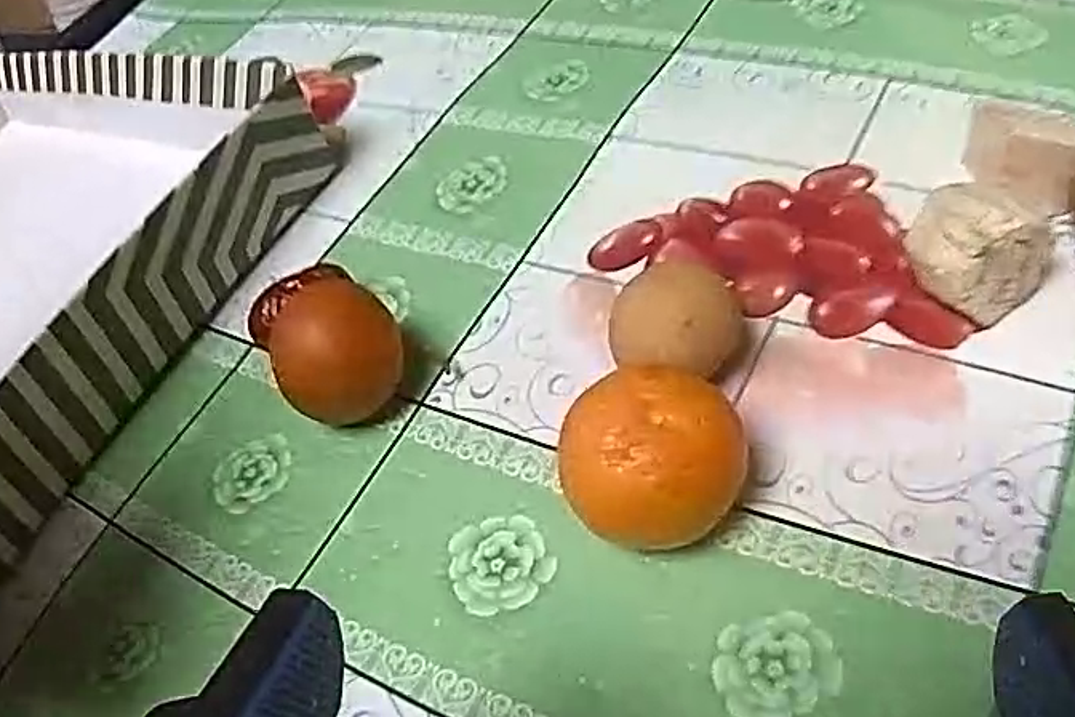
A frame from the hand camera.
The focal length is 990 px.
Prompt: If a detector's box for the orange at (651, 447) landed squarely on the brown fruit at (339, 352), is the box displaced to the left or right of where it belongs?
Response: left

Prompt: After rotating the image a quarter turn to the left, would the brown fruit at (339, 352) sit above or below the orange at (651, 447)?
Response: below

